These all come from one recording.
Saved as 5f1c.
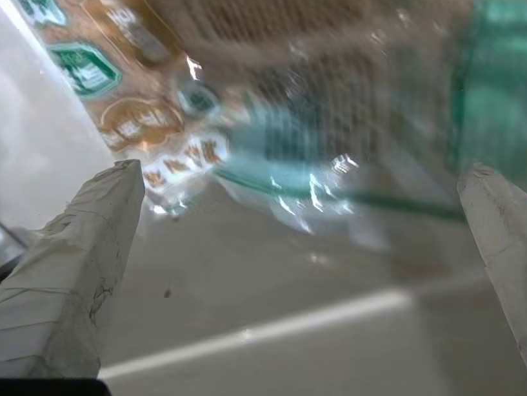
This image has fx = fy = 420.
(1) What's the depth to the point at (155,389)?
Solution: Approximately 10.6in
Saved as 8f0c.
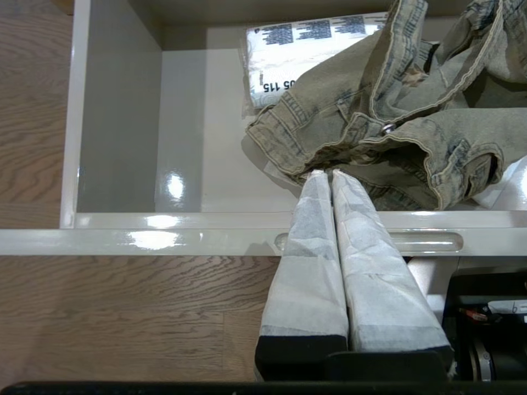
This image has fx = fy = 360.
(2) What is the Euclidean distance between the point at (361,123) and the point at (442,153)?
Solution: Approximately 3.2in
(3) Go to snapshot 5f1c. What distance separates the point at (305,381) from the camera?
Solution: Approximately 8.2in
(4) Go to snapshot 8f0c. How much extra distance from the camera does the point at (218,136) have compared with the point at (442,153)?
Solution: Approximately 7.2in
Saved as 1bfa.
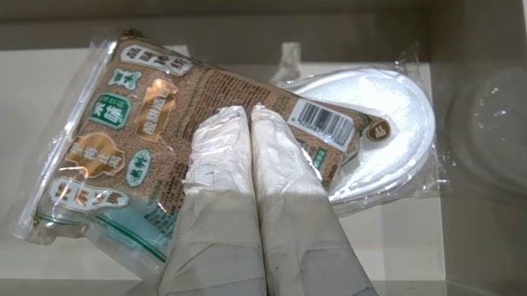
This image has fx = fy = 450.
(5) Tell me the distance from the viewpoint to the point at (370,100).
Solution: Approximately 15.1in
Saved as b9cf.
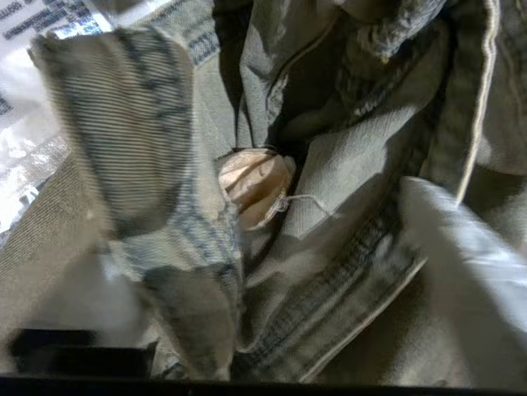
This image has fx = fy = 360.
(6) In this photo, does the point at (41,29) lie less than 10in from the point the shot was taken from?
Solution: Yes
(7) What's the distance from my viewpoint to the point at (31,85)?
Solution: Approximately 6.1in
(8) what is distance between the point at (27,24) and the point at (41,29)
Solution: Approximately 0.2in
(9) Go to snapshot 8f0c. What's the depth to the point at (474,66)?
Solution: Approximately 14.2in
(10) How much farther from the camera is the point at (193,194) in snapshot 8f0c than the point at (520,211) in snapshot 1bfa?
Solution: 7.3in
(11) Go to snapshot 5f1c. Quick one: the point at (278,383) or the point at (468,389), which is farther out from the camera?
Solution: The point at (278,383)
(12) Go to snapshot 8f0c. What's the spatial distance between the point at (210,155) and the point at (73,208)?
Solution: Approximately 7.6in
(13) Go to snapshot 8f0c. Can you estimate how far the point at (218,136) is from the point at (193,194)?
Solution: Approximately 3.4in
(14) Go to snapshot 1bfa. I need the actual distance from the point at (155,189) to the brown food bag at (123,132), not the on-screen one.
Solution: Approximately 2.1in
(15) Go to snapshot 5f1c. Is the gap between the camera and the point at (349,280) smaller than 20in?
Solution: Yes
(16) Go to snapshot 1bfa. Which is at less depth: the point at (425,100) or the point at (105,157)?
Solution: The point at (105,157)
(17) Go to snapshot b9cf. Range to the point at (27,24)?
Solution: Approximately 5.9in
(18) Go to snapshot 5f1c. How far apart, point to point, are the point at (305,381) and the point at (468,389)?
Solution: Approximately 3.0in
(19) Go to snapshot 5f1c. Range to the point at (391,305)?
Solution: Approximately 8.0in
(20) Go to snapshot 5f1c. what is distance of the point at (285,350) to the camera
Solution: Approximately 8.8in
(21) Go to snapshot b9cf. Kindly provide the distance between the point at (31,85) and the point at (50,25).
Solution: Approximately 1.1in
